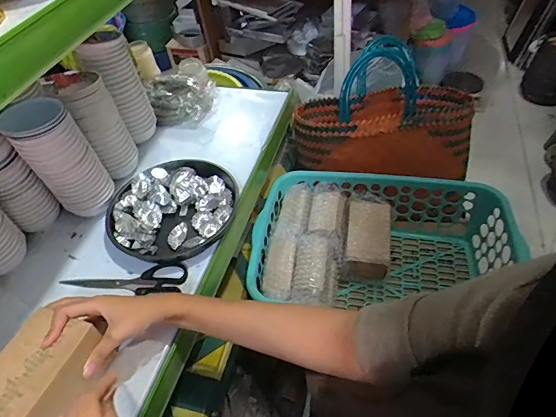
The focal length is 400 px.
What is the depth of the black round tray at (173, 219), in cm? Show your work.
Edges: (105, 211), (233, 211)
Real span: about 21.5 cm
Span in pixels = 233 - 105 = 128 px
Depth = focal length * real span / span in pixels = 400 * 21.5 / 128 = 67.2 cm
